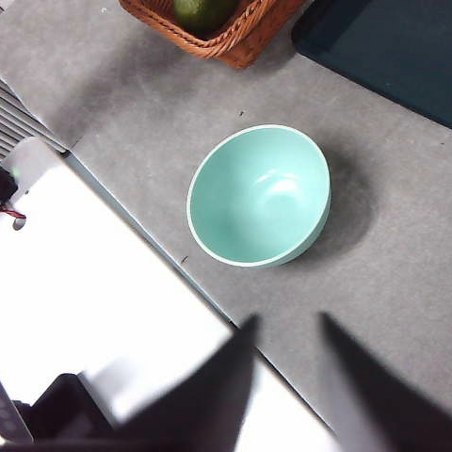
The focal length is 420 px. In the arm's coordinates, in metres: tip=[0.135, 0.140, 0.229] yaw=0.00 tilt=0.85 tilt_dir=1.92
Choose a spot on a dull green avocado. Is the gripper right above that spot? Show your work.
Dull green avocado: pixel (199, 16)
Going straight down, the gripper lands at: (393, 378)
Gap right in the picture ≈ -0.166 m
Gap up in the picture ≈ 0.367 m
Picture right, in the arm's axes = (cos(yaw), sin(yaw)) = (cos(0.00), sin(0.00)) = (1.000, 0.000)
Picture up, in the arm's axes = (-sin(yaw), cos(yaw)) = (0.000, 1.000)
Move = gap right × picture right + gap up × picture up = -0.166 × (1.000, 0.000) + 0.367 × (0.000, 1.000) = (-0.166, 0.367) m
New position = tip + move = (0.135, 0.140) + (-0.166, 0.367) = (-0.031, 0.507) m
Length of the move = √((-0.166)² + 0.367²) = 0.403 m
Lined up (within 0.02 m)? 0.403 ≥ 0.02, so no
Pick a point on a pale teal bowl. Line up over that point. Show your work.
Pale teal bowl: pixel (259, 190)
Going straight down, the gripper lands at: (393, 378)
Gap right in the picture ≈ -0.103 m
Gap up in the picture ≈ 0.162 m
Picture right, in the arm's axes = (cos(yaw), sin(yaw)) = (cos(0.00), sin(0.00)) = (1.000, 0.000)
Picture up, in the arm's axes = (-sin(yaw), cos(yaw)) = (0.000, 1.000)
Move = gap right × picture right + gap up × picture up = -0.103 × (1.000, 0.000) + 0.162 × (0.000, 1.000) = (-0.103, 0.162) m
New position = tip + move = (0.135, 0.140) + (-0.103, 0.162) = (0.032, 0.302) m
Length of the move = √((-0.103)² + 0.162²) = 0.192 m
Already lined up (within 0.02 m)? 0.192 ≥ 0.02, so no
